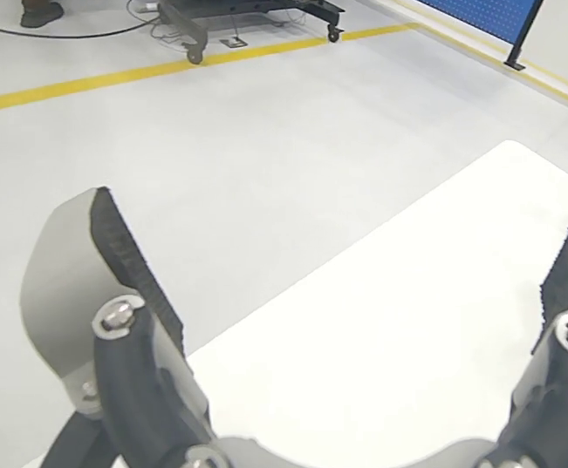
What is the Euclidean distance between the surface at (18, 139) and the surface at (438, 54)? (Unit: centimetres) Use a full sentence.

The direct distance between the surface at (18, 139) and the surface at (438, 54) works out to 245cm.

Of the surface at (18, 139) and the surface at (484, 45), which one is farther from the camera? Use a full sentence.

Between the surface at (18, 139) and the surface at (484, 45), the one that lies farther from the camera is the surface at (484, 45).

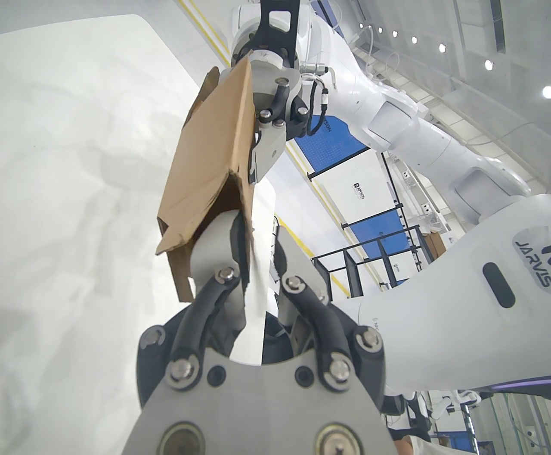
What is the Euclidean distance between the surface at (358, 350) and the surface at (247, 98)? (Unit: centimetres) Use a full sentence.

The direct distance between the surface at (358, 350) and the surface at (247, 98) works out to 13cm.

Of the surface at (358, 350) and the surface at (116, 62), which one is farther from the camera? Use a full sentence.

Between the surface at (358, 350) and the surface at (116, 62), the one that lies farther from the camera is the surface at (116, 62).

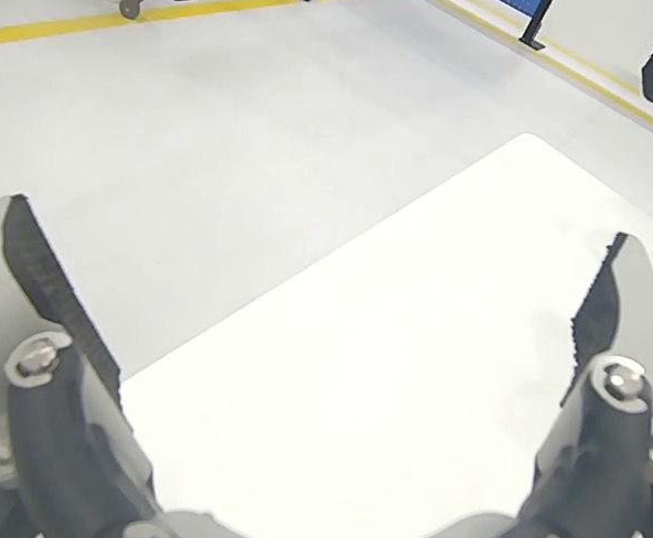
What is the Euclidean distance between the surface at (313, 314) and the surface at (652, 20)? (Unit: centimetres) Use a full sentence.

The direct distance between the surface at (313, 314) and the surface at (652, 20) works out to 302cm.

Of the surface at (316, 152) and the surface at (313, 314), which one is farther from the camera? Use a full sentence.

Between the surface at (316, 152) and the surface at (313, 314), the one that lies farther from the camera is the surface at (316, 152).

